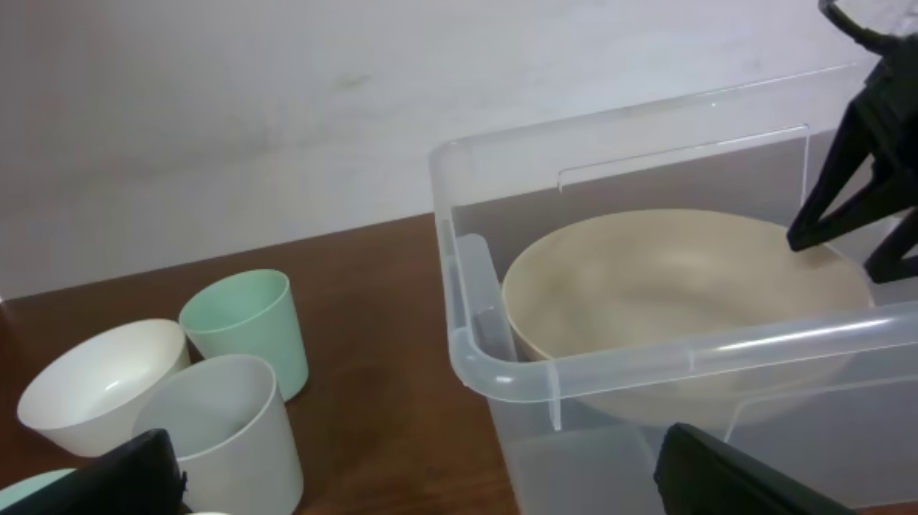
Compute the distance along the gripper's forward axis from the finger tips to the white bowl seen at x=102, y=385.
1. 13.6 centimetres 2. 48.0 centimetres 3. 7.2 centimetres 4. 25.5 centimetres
4
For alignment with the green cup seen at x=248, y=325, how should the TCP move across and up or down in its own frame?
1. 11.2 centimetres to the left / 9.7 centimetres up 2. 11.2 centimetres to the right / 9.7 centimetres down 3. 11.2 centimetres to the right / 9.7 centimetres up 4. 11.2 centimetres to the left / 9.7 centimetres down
4
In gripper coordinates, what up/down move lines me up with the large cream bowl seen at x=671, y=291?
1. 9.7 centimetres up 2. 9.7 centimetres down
2
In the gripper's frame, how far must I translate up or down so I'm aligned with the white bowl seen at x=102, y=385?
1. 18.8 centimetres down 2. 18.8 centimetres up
1
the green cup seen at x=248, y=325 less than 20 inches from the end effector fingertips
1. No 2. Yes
2
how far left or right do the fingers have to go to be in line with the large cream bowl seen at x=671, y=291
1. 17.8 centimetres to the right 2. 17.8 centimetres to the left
1
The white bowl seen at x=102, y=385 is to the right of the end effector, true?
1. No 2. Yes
1
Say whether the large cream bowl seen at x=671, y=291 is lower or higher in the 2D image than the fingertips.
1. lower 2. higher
2
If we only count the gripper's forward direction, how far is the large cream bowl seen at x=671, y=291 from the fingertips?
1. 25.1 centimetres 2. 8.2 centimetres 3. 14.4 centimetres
1
